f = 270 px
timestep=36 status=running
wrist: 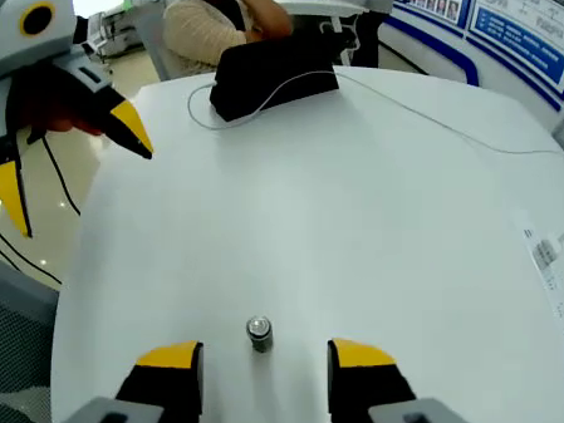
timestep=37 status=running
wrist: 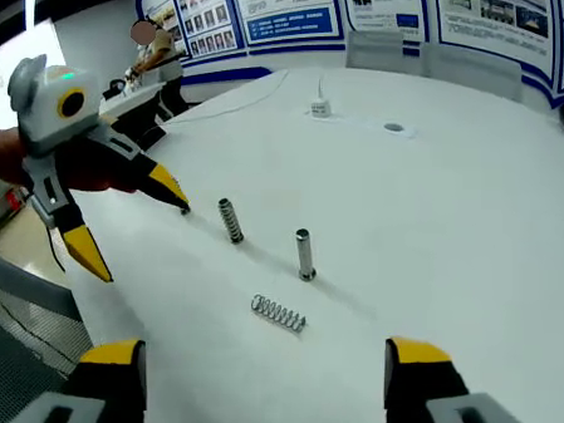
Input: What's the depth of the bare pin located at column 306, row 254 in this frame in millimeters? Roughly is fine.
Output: 230
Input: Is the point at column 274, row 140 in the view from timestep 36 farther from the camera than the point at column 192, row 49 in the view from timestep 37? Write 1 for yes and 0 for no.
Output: 0
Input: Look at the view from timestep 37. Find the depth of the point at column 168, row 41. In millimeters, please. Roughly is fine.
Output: 1944
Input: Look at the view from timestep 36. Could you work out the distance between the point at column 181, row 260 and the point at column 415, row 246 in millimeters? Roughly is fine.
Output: 231
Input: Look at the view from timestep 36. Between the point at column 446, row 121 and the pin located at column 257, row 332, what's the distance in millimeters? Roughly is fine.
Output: 488
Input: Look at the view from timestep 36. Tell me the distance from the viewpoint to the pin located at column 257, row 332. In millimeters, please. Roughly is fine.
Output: 141
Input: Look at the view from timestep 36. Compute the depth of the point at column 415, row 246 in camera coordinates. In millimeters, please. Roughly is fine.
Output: 245
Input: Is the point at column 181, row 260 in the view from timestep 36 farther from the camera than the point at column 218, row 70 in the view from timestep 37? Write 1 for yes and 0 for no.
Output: 0
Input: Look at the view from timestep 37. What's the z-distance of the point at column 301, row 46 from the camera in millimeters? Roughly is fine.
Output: 2203
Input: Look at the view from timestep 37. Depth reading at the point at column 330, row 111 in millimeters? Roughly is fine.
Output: 596
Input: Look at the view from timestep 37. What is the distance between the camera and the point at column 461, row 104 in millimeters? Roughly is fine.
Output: 577
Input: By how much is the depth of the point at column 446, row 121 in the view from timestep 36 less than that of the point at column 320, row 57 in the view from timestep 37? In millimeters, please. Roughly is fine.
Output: 1761
